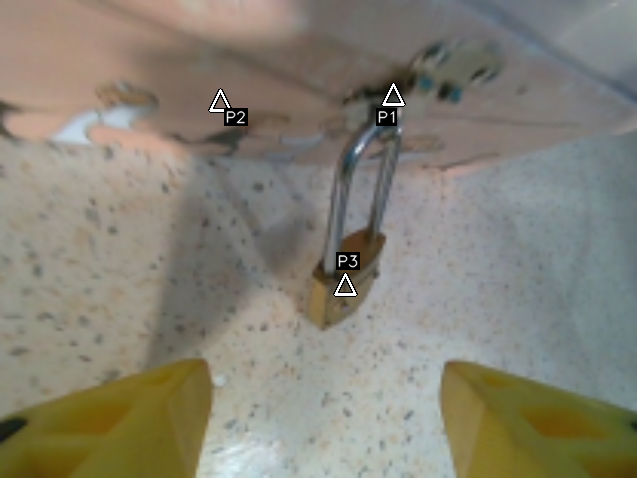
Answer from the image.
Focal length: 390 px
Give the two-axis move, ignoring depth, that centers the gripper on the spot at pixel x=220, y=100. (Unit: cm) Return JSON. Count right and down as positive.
{"right_cm": -2.3, "down_cm": -6.1}
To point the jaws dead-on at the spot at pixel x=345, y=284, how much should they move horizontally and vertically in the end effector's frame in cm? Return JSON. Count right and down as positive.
{"right_cm": 0.7, "down_cm": -0.6}
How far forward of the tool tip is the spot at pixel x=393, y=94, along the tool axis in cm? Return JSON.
{"result_cm": 2.0}
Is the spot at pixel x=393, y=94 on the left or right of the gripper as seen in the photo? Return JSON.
{"result": "right"}
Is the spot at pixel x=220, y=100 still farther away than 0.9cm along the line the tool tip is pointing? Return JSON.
{"result": true}
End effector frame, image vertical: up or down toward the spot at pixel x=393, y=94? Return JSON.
{"result": "up"}
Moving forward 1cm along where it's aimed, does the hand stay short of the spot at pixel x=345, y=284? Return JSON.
{"result": true}
